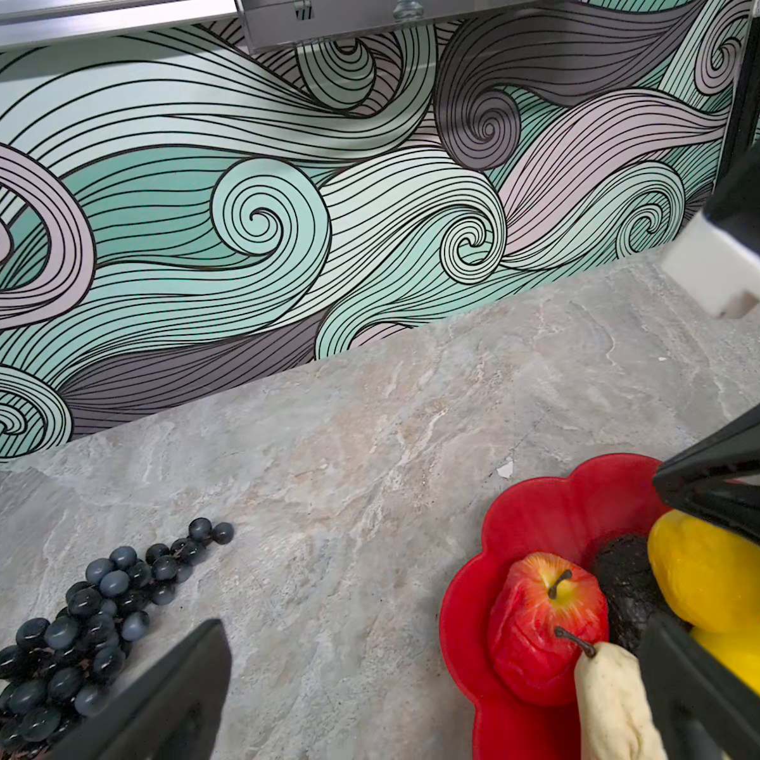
A tight bounding box around the apple must grow to also include the yellow fruit at 719,576. Which side edge has to be pushed outward, the left or right one?
Answer:
right
Where would you grab the apple, its right or left side, to pull it in toward the middle of the image?
Answer:
left
In a 1x2 grid whose cells are indexed by decreasing x, which cell contains the yellow fruit at 719,576, column 0 or column 1?
Answer:
column 0
